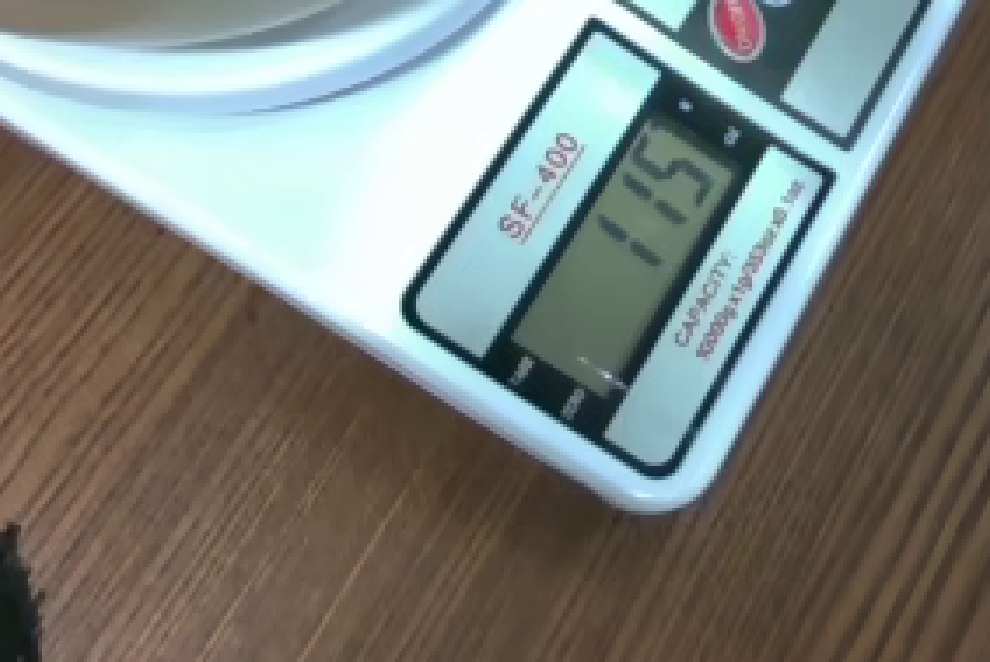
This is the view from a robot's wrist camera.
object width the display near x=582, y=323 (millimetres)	20
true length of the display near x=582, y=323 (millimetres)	49
